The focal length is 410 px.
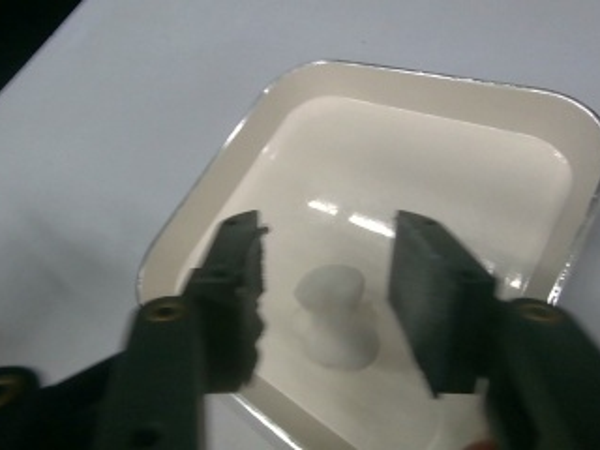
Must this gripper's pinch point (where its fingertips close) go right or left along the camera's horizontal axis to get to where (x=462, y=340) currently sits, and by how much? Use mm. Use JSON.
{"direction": "right", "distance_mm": 25}

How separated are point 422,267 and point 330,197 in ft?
0.32

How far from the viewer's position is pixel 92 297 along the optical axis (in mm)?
211

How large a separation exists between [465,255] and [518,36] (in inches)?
6.21

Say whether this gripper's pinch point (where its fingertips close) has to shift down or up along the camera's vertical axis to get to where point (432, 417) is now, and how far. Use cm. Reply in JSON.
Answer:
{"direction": "down", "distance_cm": 5.4}

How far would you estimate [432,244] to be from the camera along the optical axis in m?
0.09

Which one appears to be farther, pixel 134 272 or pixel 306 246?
pixel 134 272

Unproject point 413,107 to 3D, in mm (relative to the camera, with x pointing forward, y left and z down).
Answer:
(188, -52, -54)

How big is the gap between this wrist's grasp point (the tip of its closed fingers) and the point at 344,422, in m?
0.07

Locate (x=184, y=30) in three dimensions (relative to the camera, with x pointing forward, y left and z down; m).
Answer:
(0.310, 0.089, -0.150)

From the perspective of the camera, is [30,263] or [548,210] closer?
[548,210]

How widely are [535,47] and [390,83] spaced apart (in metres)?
0.07

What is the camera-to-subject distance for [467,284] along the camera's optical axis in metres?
0.07

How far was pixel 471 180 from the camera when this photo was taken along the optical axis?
0.16 m

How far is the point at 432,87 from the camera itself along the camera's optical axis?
0.578 feet

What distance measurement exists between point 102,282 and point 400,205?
0.520ft

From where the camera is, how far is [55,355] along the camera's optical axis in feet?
0.66

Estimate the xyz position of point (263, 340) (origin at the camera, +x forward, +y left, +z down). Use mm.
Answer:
(163, 15, 46)

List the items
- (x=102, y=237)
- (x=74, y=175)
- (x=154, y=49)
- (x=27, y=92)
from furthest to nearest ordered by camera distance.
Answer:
(x=27, y=92), (x=154, y=49), (x=74, y=175), (x=102, y=237)

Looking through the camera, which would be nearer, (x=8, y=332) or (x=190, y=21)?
(x=8, y=332)

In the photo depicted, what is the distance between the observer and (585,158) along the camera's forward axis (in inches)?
5.57

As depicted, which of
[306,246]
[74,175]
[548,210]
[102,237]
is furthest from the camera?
[74,175]

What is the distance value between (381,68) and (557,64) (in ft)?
0.24

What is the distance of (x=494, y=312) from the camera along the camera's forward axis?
0.07m

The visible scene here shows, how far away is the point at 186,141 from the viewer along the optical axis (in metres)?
0.24

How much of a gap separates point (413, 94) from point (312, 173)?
0.06 metres

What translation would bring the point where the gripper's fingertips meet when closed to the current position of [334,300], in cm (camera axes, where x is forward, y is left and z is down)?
(4.8, -0.8, 2.3)
